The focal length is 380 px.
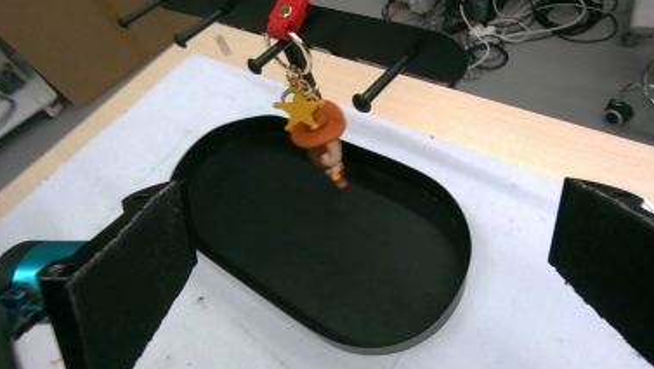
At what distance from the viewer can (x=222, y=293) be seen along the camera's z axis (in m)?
0.330

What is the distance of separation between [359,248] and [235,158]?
0.179 metres

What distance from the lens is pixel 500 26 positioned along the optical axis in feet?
4.471

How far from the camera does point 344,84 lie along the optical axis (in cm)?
46.0

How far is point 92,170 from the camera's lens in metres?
0.465

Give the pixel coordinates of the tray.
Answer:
(432,309)

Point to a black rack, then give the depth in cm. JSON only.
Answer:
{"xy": [389, 30], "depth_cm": 16.7}

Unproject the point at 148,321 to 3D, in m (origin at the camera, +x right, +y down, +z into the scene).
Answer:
(-0.035, 0.027, 0.074)

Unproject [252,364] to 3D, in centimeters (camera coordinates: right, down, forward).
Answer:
(-5.7, 13.8, 29.0)

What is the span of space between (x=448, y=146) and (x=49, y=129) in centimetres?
192.1

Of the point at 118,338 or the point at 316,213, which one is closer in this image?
the point at 118,338

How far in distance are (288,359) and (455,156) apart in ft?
0.742

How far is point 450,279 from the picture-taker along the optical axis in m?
0.285

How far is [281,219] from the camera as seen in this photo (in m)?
0.355

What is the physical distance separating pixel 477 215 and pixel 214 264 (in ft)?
0.777

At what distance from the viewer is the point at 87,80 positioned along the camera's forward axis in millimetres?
1686

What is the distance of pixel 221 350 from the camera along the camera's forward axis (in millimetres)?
302

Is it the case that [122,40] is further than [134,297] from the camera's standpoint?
Yes
